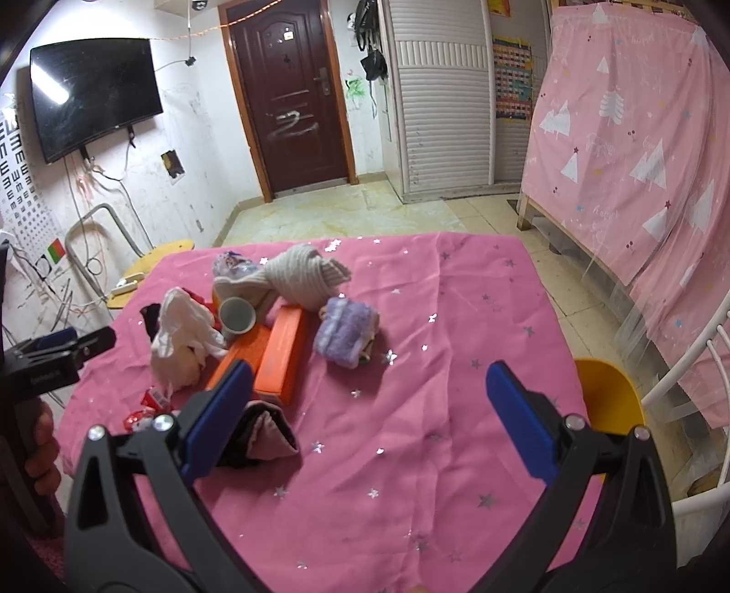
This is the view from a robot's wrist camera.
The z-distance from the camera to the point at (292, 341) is 22.1 centimeters.
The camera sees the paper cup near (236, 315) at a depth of 23.1 centimeters.
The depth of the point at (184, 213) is 151.4 centimeters.
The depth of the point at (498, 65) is 140.9 centimeters.
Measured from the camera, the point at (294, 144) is 224.4 centimeters away.
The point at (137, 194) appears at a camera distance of 102.2 centimeters.
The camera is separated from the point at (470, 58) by 135.5 centimeters.
